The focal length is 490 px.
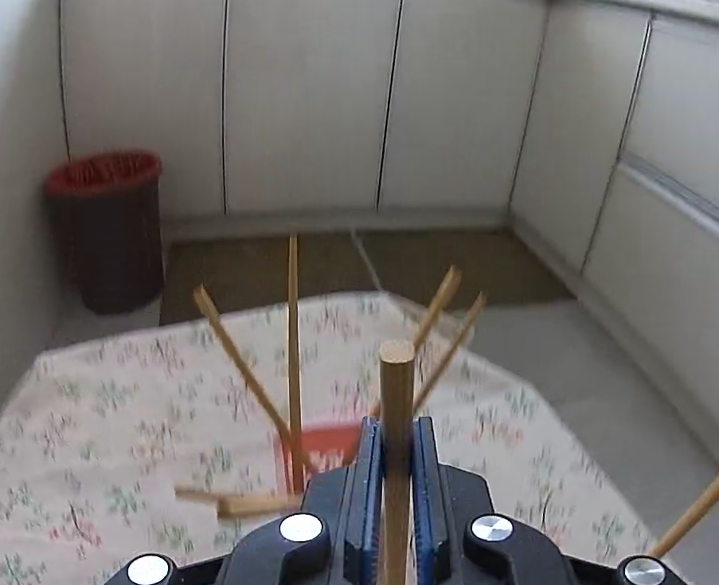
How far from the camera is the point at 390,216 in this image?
1342 millimetres

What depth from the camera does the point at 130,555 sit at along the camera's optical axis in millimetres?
317

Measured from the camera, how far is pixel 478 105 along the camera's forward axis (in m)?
1.19

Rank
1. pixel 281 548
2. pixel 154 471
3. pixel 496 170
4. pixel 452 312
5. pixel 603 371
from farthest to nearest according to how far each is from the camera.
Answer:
pixel 496 170 > pixel 452 312 > pixel 603 371 > pixel 154 471 > pixel 281 548

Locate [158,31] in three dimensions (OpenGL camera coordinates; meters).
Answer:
(-0.457, 0.578, -0.916)

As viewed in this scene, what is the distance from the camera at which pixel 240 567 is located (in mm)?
66

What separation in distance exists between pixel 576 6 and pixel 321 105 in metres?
0.67

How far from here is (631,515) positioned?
0.37m

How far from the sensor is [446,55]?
1.10 meters

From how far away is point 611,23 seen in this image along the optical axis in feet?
2.81

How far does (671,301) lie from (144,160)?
1135 mm

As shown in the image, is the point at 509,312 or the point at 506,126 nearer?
the point at 509,312

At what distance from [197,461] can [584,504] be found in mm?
352

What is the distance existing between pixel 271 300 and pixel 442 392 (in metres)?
0.64

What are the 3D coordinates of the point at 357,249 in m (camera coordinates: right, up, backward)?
(-0.007, 0.111, -1.278)

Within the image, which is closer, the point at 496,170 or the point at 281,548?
the point at 281,548

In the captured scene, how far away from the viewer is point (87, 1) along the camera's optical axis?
82.5 cm

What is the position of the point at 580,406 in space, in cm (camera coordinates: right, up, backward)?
(41.9, -21.6, -84.8)

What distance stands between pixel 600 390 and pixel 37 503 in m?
0.95

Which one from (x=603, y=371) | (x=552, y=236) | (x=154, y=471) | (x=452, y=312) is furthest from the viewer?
(x=552, y=236)

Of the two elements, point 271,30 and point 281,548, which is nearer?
point 281,548

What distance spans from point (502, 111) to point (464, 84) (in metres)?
0.14

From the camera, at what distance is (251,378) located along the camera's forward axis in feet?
1.02
